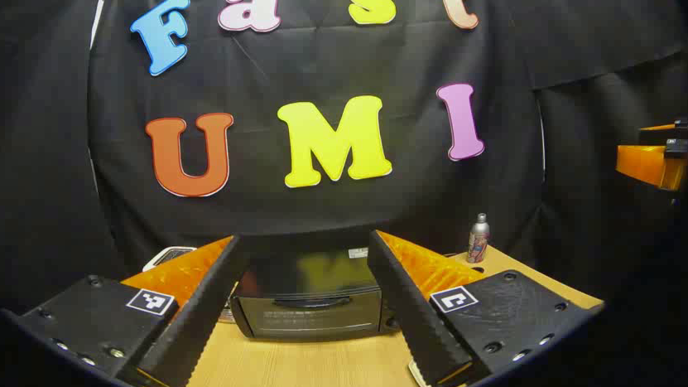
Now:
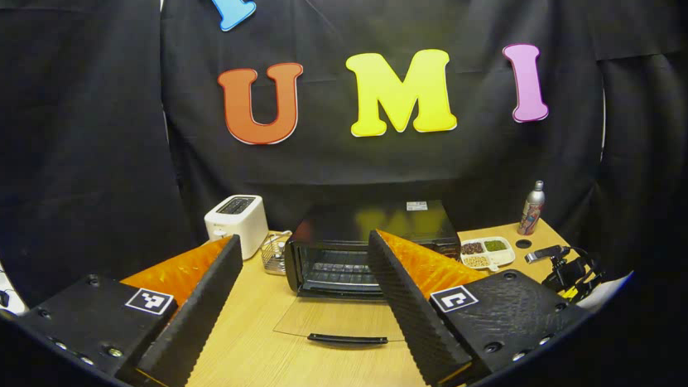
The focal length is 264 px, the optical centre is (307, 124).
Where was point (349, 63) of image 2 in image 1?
[281, 113]
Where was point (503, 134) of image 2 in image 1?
[440, 173]
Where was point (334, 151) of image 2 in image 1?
[268, 201]
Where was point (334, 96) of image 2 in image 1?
[266, 147]
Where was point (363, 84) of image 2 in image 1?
[296, 134]
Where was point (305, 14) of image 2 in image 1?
[236, 60]
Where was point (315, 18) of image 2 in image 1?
[246, 65]
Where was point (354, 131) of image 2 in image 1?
[288, 182]
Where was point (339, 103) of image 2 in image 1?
[271, 154]
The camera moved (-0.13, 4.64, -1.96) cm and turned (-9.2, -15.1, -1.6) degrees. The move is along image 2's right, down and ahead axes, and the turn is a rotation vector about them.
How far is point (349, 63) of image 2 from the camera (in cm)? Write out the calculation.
Same point in image 1: (281, 113)
Lens distortion: too large to triangulate
Estimated depth ≈ 80.0 cm
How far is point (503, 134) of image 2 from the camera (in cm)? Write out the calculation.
Same point in image 1: (440, 173)
Lens distortion: too large to triangulate
Estimated depth ≈ 67.8 cm
